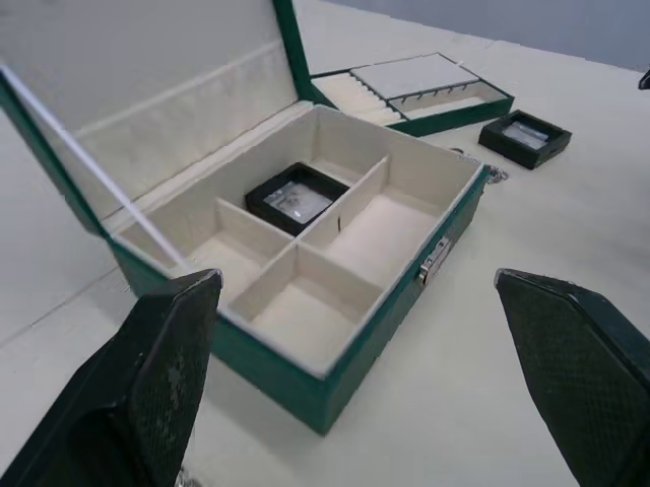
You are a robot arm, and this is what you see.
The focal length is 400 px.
### Work out how far the spot at pixel [125, 164] is from the camera's viewpoint. No need to be exact.
260mm

### Tell me if the spot at pixel [403, 117] is beyond 730mm from the camera. (yes/no)
no

### If I'm looking through this camera, how far away is the spot at pixel [380, 396]? No need to be exact.
244mm

### I need to know: is the spot at pixel [238, 320] nearer the camera than the spot at pixel [356, 154] is? (yes/no)
yes

### Which is closer to where the photo was taken from, the spot at pixel [606, 284] or the spot at pixel [527, 338]?
the spot at pixel [527, 338]

